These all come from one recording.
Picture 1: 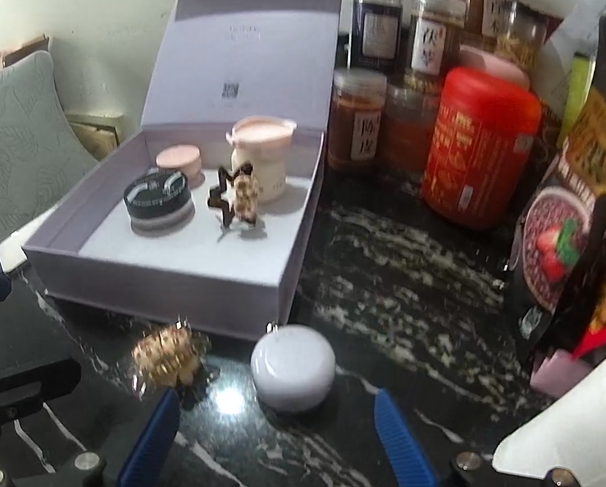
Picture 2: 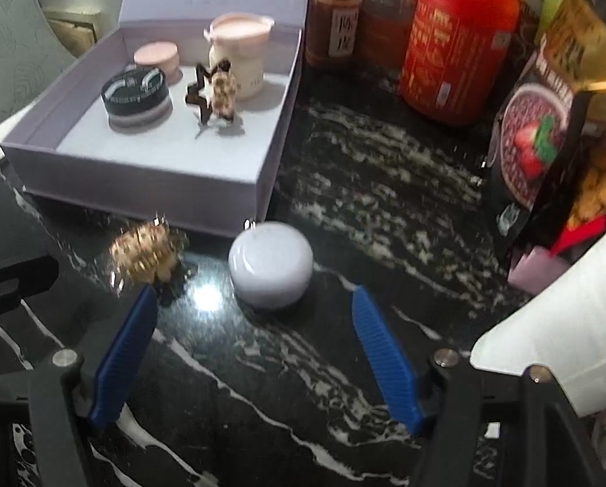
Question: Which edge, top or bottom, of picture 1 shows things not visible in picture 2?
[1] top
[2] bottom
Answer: 1

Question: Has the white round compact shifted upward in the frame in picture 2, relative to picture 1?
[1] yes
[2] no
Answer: 1

